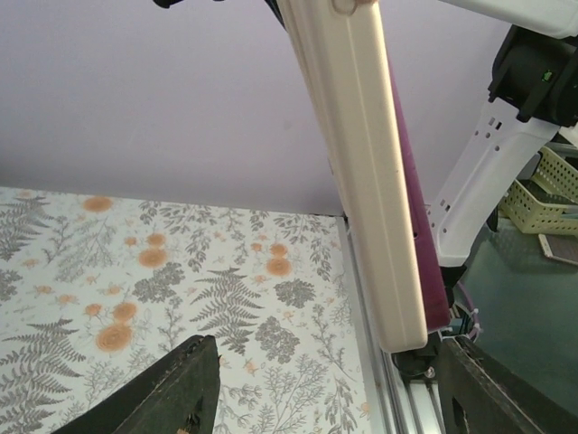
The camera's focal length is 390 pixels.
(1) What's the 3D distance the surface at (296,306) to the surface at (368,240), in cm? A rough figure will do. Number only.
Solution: 52
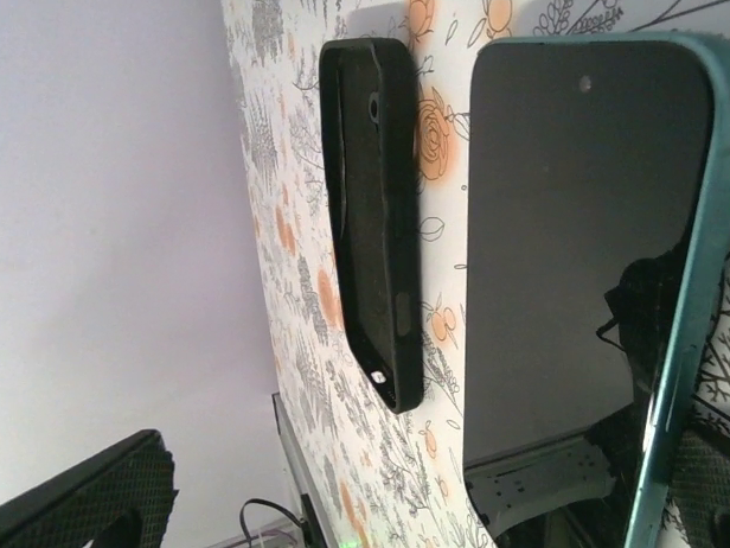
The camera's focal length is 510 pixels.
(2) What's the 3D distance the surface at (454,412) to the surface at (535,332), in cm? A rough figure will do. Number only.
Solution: 8
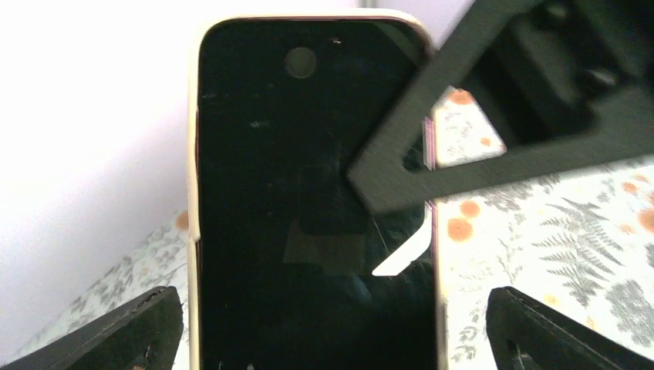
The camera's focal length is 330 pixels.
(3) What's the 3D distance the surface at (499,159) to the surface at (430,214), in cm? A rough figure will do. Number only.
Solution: 2
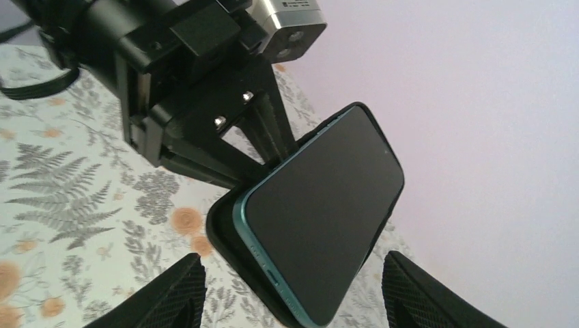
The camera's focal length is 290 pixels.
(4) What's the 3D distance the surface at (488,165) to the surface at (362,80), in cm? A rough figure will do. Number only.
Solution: 28
